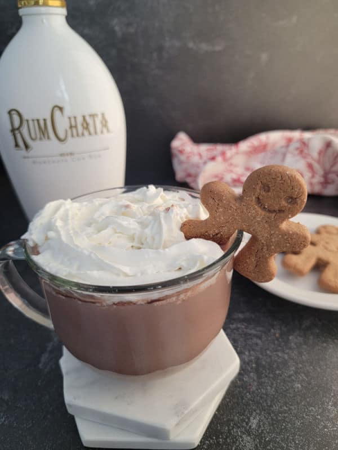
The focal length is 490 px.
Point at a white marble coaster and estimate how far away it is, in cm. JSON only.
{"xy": [150, 391], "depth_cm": 26.1}
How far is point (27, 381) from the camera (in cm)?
28.9
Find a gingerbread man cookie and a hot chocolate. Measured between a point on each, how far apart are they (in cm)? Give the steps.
Gingerbread man cookie: pixel (255, 218), depth ≈ 23.8 cm
Hot chocolate: pixel (130, 277), depth ≈ 22.2 cm
Difference in the image plane ≈ 6.5 cm
Depth difference = 23.8 − 22.2 = 1.6 cm
Total distance = √(difference in the image plane² + depth difference²) = √(6.5² + 1.6²) = 6.7 cm
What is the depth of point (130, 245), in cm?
24.2
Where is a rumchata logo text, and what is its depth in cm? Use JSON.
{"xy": [54, 127], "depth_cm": 36.5}
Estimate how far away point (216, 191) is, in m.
0.240
